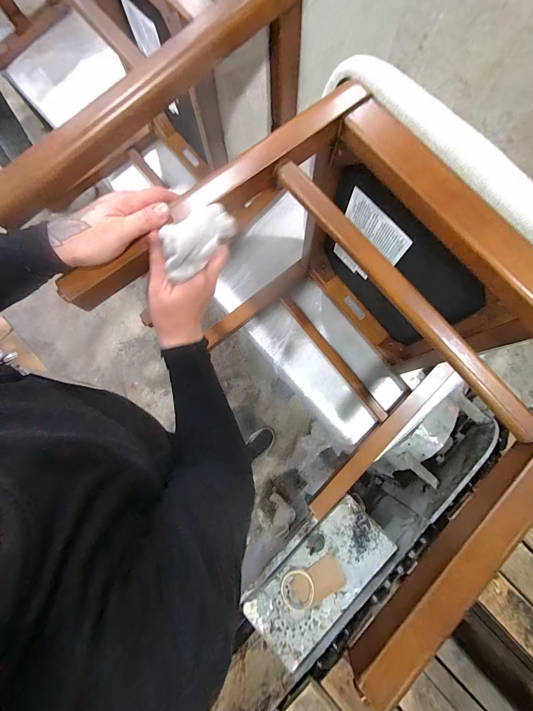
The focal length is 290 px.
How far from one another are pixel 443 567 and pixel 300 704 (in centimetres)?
76.1

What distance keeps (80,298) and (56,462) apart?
7.18 inches

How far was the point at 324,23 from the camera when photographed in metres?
0.504

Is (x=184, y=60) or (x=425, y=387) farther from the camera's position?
(x=425, y=387)

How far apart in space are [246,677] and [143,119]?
1.341 meters

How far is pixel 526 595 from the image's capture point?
0.711 metres

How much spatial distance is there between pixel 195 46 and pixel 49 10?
42.04 inches

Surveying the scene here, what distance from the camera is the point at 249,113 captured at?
0.575 meters

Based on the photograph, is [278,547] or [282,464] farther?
[282,464]

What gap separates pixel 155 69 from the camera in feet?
1.217

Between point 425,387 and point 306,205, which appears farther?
point 425,387

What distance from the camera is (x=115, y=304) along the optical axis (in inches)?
59.43

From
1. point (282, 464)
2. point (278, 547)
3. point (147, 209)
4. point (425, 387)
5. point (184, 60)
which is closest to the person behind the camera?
point (147, 209)

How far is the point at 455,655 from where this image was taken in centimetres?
102.4

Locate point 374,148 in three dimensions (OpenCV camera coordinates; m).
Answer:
(0.124, -0.240, 0.336)

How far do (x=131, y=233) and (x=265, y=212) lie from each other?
599 millimetres

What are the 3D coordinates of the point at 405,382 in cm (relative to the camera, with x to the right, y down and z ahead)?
(33.3, 6.6, 69.7)

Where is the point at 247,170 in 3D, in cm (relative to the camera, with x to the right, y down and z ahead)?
(-2.2, -21.2, 33.3)

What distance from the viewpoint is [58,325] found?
4.950 feet

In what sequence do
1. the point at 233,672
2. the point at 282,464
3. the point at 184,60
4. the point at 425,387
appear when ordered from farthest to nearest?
1. the point at 282,464
2. the point at 233,672
3. the point at 425,387
4. the point at 184,60

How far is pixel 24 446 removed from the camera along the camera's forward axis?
202 millimetres

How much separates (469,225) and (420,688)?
0.994 m

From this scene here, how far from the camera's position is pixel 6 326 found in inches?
58.67
